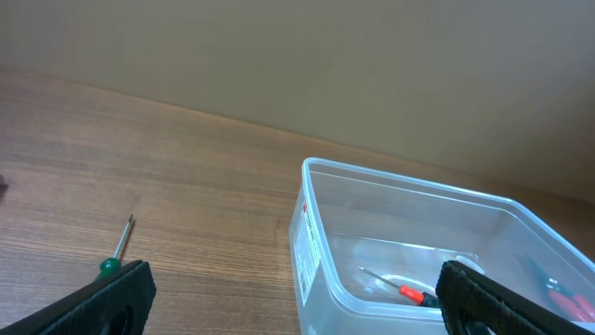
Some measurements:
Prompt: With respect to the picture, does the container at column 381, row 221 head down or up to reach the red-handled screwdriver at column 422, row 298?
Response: Down

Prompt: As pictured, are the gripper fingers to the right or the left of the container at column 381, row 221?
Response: Left

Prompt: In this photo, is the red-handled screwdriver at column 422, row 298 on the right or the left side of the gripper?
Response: Right

